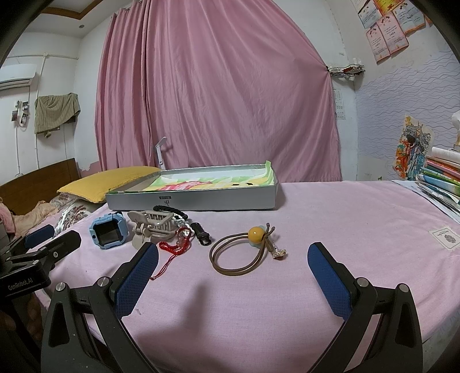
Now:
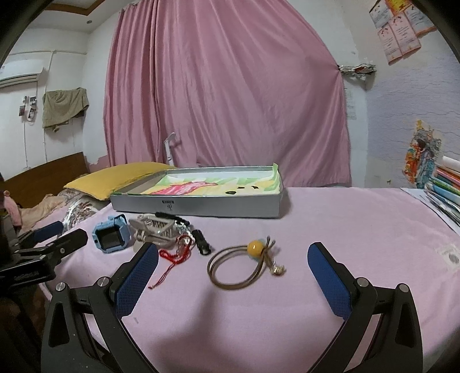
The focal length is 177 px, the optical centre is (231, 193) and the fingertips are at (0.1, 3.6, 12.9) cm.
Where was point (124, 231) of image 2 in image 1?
[122, 226]
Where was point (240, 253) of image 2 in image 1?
[240, 242]
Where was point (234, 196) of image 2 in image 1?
[231, 188]
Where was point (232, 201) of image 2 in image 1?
[229, 194]
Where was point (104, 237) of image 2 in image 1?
[102, 235]
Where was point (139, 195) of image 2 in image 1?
[136, 192]
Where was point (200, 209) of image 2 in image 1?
[198, 204]
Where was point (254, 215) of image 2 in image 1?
[251, 207]
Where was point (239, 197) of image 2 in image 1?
[236, 189]
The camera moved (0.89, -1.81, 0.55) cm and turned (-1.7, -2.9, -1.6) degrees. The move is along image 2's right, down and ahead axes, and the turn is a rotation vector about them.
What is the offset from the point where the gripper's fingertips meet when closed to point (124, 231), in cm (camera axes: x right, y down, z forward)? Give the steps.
In image 1: (122, 226)
Lens distortion: too large to triangulate
Estimated depth ≈ 20.4 cm
Right of the camera ≈ -14.5 cm
Down from the camera ≈ 5.2 cm
Offset = (right, down, depth) − fingertips = (-14.5, 5.2, 20.4) − (0.1, 3.6, 12.9) = (-14.6, 1.6, 7.5) cm
Between the fingers? no
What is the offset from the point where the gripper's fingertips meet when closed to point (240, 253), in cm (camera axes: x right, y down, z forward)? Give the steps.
In image 1: (240, 242)
Lens distortion: too large to triangulate
Estimated depth ≈ 19.4 cm
Right of the camera ≈ 1.0 cm
Down from the camera ≈ 6.9 cm
Offset = (right, down, depth) − fingertips = (1.0, 6.9, 19.4) − (0.1, 3.6, 12.9) = (0.9, 3.3, 6.5) cm
Between the fingers? no
